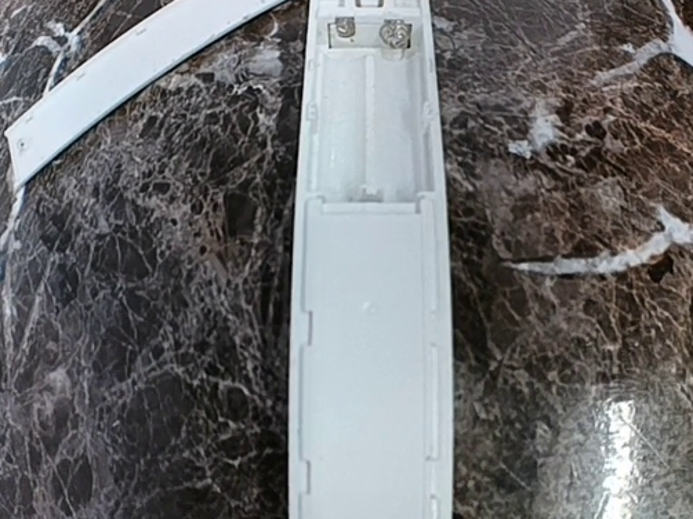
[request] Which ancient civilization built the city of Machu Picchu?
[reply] The Inca
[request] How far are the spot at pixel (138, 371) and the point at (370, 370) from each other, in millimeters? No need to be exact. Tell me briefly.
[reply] Close to 65 mm.
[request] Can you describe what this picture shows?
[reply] A long white plastic casing lies open on a dark, marble-patterned surface, with an empty compartment and metal contacts near its top end. A separate long white strip, which looks like a cover, lies to the upper left. Light reflects off the shiny surface at the lower right.
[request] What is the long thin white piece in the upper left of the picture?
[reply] A white plastic strip, perhaps a cover
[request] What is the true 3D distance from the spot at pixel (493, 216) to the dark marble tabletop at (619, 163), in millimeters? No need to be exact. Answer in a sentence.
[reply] I get 39 mm.
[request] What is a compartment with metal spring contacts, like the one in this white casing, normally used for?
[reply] It holds batteries and connects them to the device's circuit.
